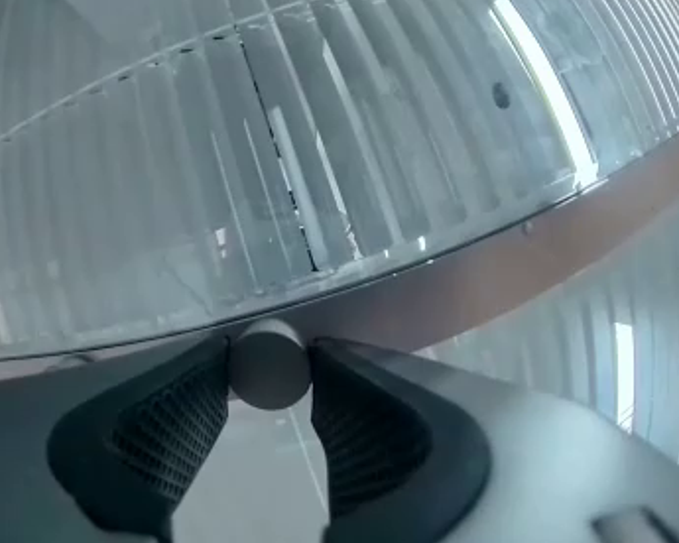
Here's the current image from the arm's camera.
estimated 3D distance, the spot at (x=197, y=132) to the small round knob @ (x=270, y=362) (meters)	0.121
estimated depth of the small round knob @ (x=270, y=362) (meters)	0.108
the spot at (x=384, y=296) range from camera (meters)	0.120
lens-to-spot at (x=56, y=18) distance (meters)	0.104
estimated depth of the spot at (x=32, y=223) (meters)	0.126
